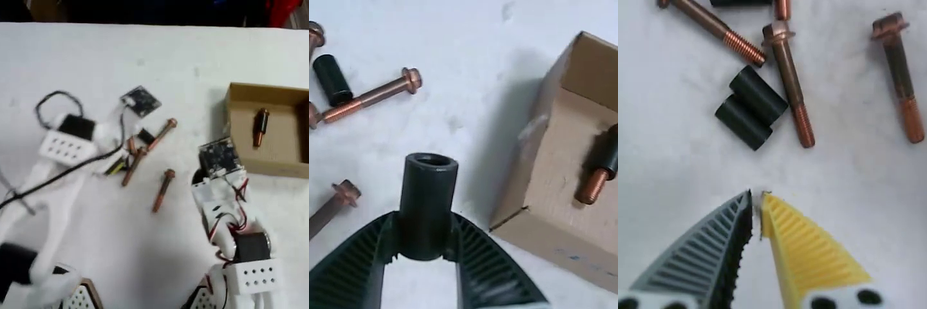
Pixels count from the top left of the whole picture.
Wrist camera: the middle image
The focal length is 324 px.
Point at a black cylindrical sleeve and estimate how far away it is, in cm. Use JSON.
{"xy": [429, 195], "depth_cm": 11.1}
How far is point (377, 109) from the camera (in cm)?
23.5
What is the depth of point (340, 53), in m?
0.249
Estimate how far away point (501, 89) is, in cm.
26.0
